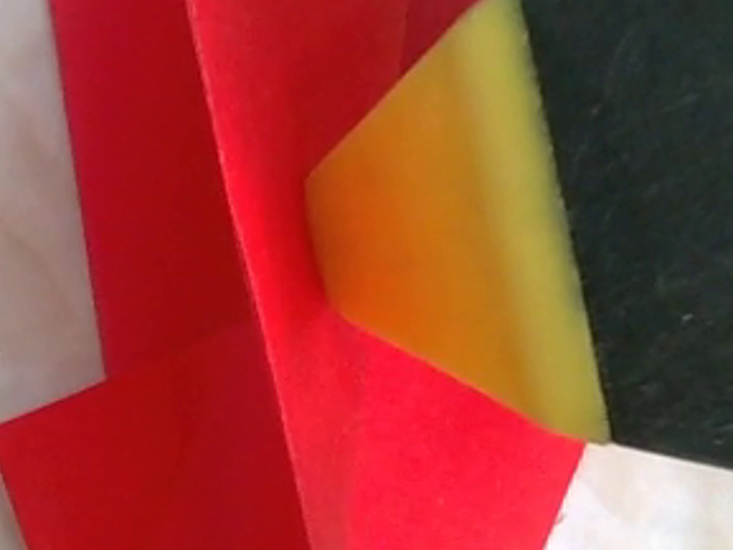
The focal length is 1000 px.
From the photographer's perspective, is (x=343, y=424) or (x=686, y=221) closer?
(x=686, y=221)

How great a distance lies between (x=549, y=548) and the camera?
0.15 meters

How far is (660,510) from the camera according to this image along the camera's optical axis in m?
0.17

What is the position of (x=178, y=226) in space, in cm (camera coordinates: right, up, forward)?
(-2.4, 0.6, 12.5)

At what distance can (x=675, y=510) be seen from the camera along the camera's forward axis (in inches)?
6.71

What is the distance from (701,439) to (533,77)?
0.03 meters

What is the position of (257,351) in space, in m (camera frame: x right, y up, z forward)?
(-0.014, -0.010, 0.125)

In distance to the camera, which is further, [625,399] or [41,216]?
[41,216]

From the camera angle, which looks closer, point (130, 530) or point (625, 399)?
point (625, 399)

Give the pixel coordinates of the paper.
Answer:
(275, 84)

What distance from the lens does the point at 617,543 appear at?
0.16 meters

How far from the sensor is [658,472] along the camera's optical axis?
0.556 ft

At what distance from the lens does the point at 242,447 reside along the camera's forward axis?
4.84 inches

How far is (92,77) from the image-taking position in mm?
122

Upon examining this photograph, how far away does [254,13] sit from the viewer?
0.446 ft
